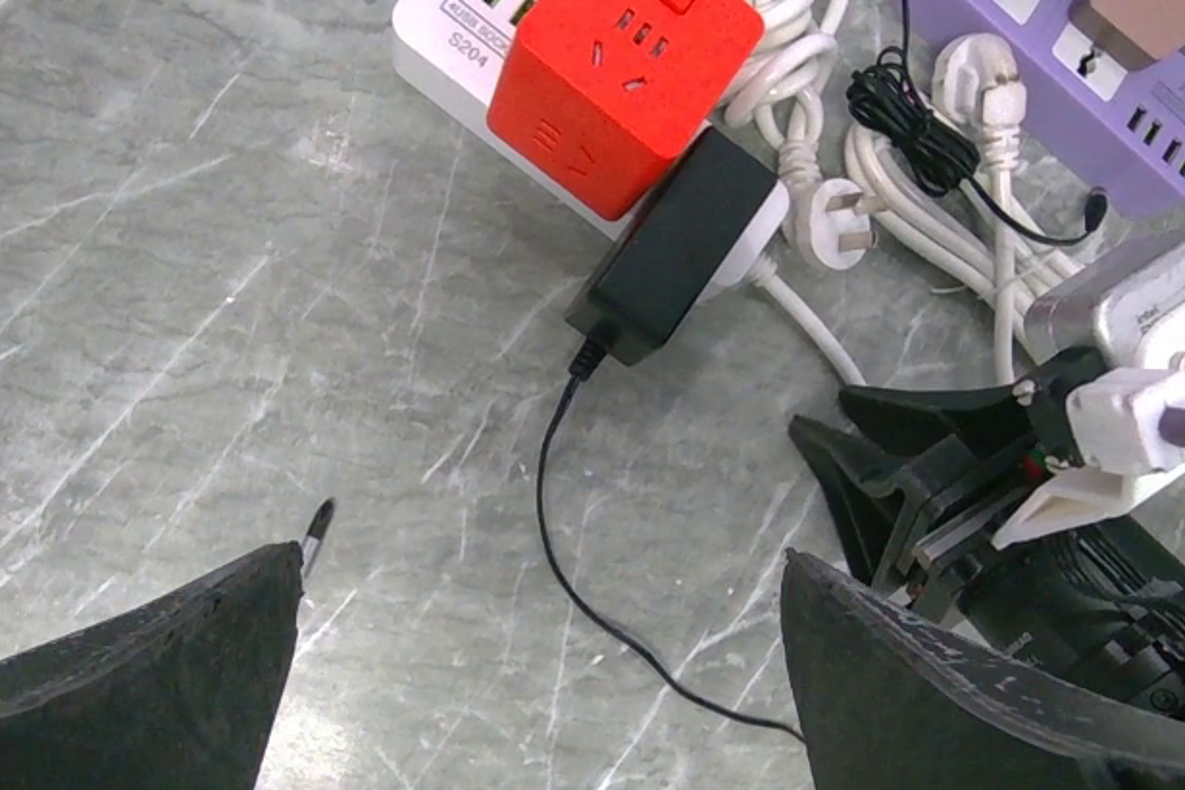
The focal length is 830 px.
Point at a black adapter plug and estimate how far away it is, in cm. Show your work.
Location: (649, 279)
Opposite edges: (601, 346), (743, 152)
Span in pixels = sqrt((743 - 601)^2 + (346 - 152)^2) = 240 px
Real span: about 7.8 cm
Depth = focal length * real span / span in pixels = 830 * 7.8 / 240 = 27.0 cm
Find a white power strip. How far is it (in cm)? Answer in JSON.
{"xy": [456, 68], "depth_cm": 29.3}
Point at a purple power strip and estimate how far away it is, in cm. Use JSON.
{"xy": [1141, 129], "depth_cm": 34.7}
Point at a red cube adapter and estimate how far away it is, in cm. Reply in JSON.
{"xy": [622, 66], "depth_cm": 24.1}
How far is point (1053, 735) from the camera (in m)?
0.070
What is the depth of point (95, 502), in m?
0.302
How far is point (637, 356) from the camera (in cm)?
28.5
